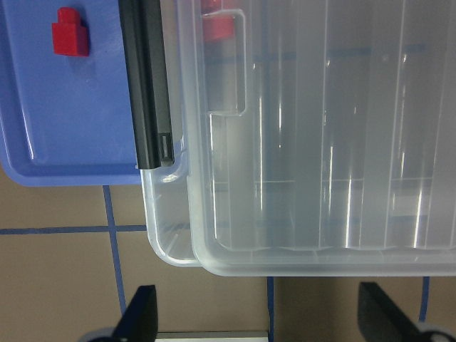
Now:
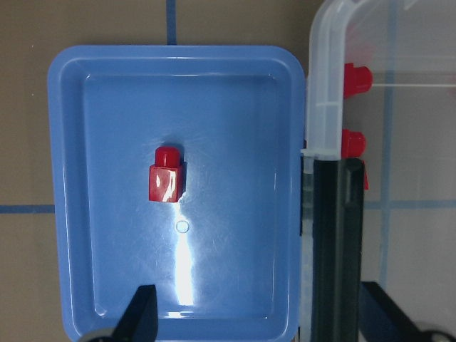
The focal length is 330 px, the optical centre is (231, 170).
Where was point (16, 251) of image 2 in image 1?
out of view
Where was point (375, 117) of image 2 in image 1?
out of view
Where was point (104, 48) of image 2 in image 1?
out of view
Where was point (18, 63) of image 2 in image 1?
out of view
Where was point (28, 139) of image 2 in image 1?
out of view
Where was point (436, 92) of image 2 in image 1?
out of view
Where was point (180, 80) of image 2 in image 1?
out of view
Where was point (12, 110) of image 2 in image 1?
out of view
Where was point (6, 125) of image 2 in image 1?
out of view
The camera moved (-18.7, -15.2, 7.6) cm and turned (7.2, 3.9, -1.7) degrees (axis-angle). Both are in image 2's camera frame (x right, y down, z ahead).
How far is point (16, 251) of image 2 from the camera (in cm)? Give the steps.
In image 1: out of view, so can't triangulate
Depth ≈ 37.2 cm
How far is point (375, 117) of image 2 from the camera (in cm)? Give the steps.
In image 1: out of view, so can't triangulate
Depth ≈ 36.8 cm
